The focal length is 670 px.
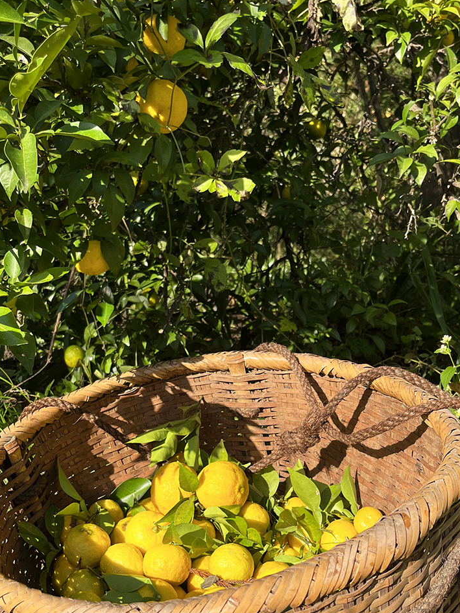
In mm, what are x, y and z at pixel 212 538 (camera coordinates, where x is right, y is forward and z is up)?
(-29, 1090, -389)

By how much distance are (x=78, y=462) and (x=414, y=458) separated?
2.19ft

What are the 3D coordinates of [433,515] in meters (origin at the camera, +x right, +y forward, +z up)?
(0.26, 0.82, -0.26)

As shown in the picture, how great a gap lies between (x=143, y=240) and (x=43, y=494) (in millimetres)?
677

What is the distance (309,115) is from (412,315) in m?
0.69

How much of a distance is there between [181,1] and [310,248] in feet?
2.82

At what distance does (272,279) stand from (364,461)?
31.4 inches

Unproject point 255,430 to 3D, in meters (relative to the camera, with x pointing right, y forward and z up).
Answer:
(0.06, 1.46, -0.27)

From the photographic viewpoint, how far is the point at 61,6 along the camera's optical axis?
85 centimetres

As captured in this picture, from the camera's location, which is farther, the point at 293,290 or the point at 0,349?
the point at 293,290

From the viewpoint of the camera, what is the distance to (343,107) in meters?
1.85

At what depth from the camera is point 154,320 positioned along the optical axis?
1786 millimetres

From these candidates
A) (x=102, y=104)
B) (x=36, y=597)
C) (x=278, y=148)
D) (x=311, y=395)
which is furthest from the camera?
(x=278, y=148)

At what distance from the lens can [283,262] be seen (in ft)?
6.90

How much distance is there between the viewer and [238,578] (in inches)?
38.5

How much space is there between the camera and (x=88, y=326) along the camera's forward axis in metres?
1.64

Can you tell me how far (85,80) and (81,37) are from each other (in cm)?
8

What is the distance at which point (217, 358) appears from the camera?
4.55 ft

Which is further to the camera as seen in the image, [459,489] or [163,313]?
[163,313]

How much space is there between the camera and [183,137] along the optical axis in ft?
4.29

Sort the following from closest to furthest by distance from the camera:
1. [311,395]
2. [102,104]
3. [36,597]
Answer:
1. [36,597]
2. [102,104]
3. [311,395]

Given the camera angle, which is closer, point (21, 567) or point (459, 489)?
point (459, 489)

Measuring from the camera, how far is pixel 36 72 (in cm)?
73
